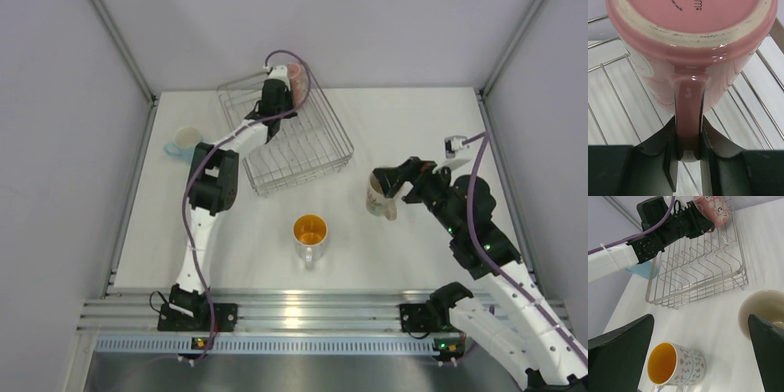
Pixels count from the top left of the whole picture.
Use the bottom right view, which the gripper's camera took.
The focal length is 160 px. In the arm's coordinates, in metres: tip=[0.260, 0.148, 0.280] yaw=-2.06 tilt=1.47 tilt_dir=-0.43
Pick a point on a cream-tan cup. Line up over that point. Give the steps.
Cream-tan cup: pixel (769, 312)
Going straight down, the gripper lands at: (764, 363)
Offset right in the image ~ 0.041 m
Offset up in the image ~ 0.082 m
Image right, in the arm's axes = (cos(yaw), sin(yaw)) = (cos(-2.06), sin(-2.06)) = (-0.470, -0.883)
Image up, in the arm's axes = (-sin(yaw), cos(yaw)) = (0.883, -0.470)
Move = offset right * image right + offset up * image up = 0.041 * (-0.470, -0.883) + 0.082 * (0.883, -0.470) = (0.053, -0.075) m
New position = tip + move = (0.260, 0.148) + (0.053, -0.075) = (0.313, 0.073) m
Length of the move = sqrt(0.053**2 + (-0.075)**2) = 0.092 m
Lined up already (within 0.02 m)? 0.092 >= 0.02, so no
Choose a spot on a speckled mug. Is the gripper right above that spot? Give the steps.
Speckled mug: pixel (678, 363)
Going straight down, the gripper lands at: (764, 363)
Offset right in the image ~ -0.145 m
Offset up in the image ~ -0.005 m
Image right, in the arm's axes = (cos(yaw), sin(yaw)) = (cos(-2.06), sin(-2.06)) = (-0.470, -0.883)
Image up, in the arm's axes = (-sin(yaw), cos(yaw)) = (0.883, -0.470)
Move = offset right * image right + offset up * image up = -0.145 * (-0.470, -0.883) + (-0.005) * (0.883, -0.470) = (0.064, 0.130) m
New position = tip + move = (0.260, 0.148) + (0.064, 0.130) = (0.324, 0.278) m
Length of the move = sqrt(0.064**2 + 0.130**2) = 0.145 m
Lined up (within 0.02 m)? 0.145 >= 0.02, so no
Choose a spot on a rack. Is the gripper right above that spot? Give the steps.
Rack: pixel (696, 273)
Going straight down, the gripper lands at: (764, 363)
Offset right in the image ~ -0.172 m
Offset up in the image ~ 0.315 m
Image right, in the arm's axes = (cos(yaw), sin(yaw)) = (cos(-2.06), sin(-2.06)) = (-0.470, -0.883)
Image up, in the arm's axes = (-sin(yaw), cos(yaw)) = (0.883, -0.470)
Move = offset right * image right + offset up * image up = -0.172 * (-0.470, -0.883) + 0.315 * (0.883, -0.470) = (0.359, 0.004) m
New position = tip + move = (0.260, 0.148) + (0.359, 0.004) = (0.619, 0.152) m
Length of the move = sqrt(0.359**2 + 0.004**2) = 0.359 m
Lined up (within 0.02 m)? 0.359 >= 0.02, so no
